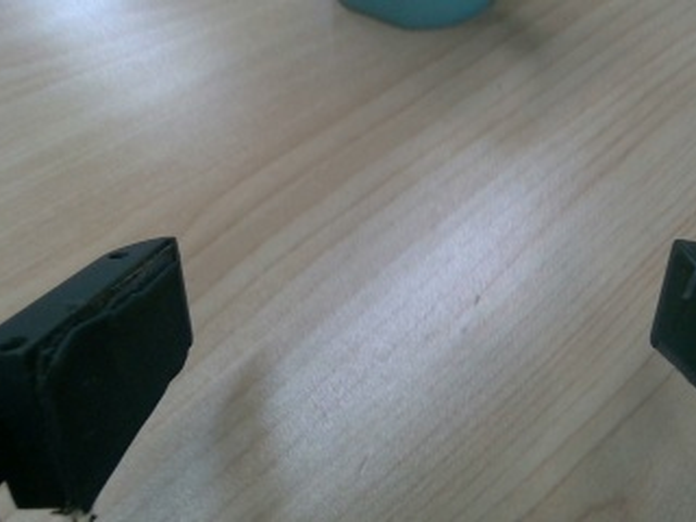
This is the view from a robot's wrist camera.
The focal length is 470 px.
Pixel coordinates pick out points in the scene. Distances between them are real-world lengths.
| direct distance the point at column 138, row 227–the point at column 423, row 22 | 12.6 cm |
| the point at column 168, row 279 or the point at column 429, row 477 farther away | the point at column 429, row 477 |
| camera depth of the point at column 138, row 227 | 14.4 cm |
